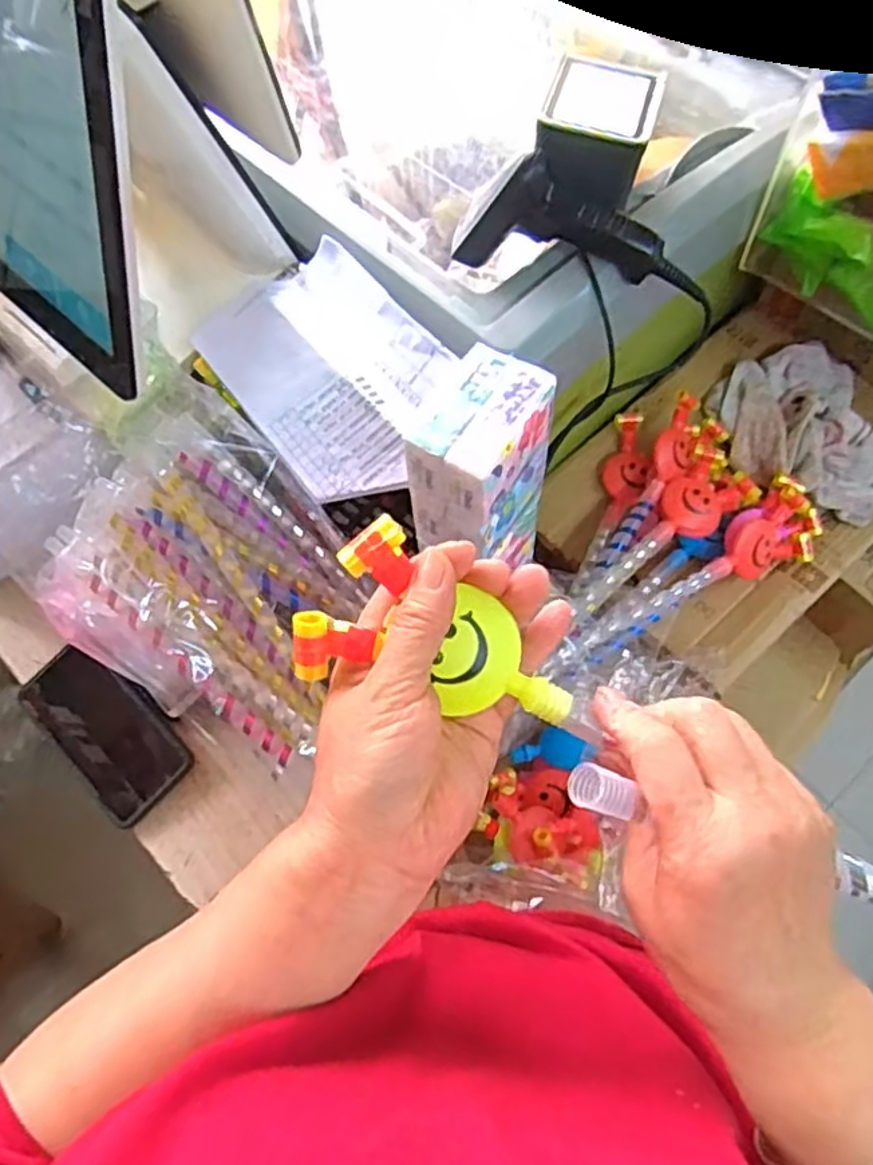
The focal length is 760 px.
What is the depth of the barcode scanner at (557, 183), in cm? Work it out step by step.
Edges: (625, 66), (625, 280)
Actual span across the view ~ 16.1 cm
Span in the image = 280 - 66 = 214 px
Depth = focal length * actual span / span in the image = 760 * 16.1 / 214 = 57.2 cm
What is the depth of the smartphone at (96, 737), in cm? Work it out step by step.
Edges: (53, 658), (163, 798)
Actual span across the view ~ 13.9 cm
Span in the image = sqrt((163 - 53)**2 + (798 - 658)**2) = 178 px
Depth = focal length * actual span / span in the image = 760 * 13.9 / 178 = 59.3 cm
